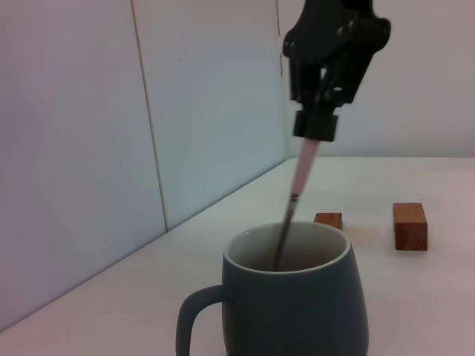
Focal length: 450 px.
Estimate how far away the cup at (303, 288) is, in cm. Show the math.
Real size ≈ 9.4 cm
Edge pixels: (204, 288), (361, 288)
Apparent size = 361 − 204 = 157 px
Depth = focal length × real size ÷ apparent size = 450 × 9.4 ÷ 157 = 26.9 cm
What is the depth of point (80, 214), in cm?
45.4
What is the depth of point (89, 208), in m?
0.46
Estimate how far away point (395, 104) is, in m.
0.78
